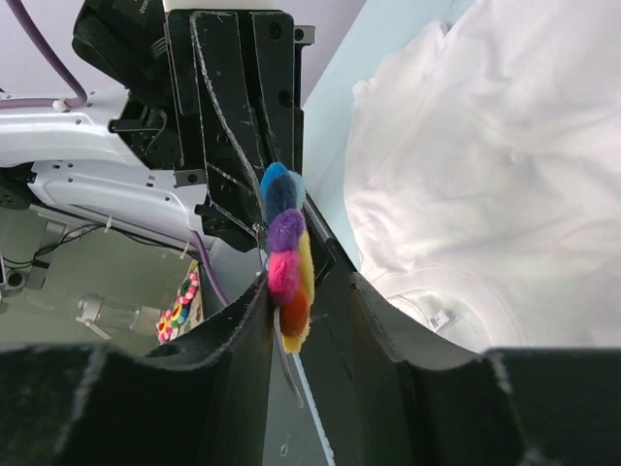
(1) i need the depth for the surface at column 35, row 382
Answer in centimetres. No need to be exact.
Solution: I'd say 3 cm.
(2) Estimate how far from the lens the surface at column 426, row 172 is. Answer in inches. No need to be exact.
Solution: It's 15 in away.
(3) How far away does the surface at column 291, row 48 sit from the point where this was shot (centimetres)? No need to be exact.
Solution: Roughly 19 cm.
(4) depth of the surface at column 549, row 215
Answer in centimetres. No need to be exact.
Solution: It's roughly 27 cm from the lens.
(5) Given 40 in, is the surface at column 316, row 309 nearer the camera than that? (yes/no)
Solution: Yes
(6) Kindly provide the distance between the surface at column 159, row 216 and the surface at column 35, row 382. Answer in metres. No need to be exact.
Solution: Roughly 0.47 m in a straight line.
